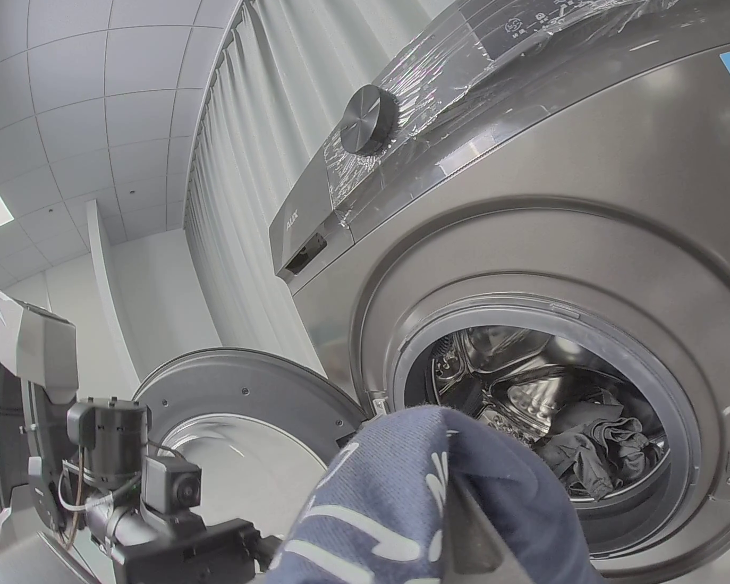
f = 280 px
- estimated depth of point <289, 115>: 120.9 centimeters.
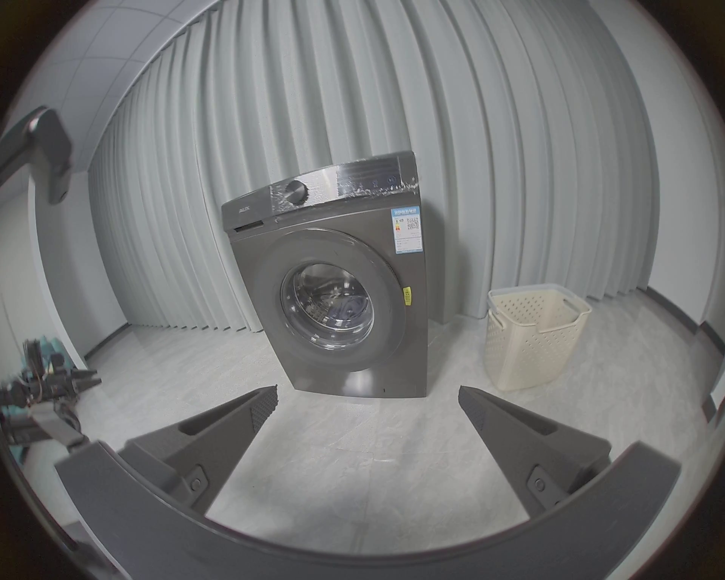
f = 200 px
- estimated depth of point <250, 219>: 49.9 centimeters.
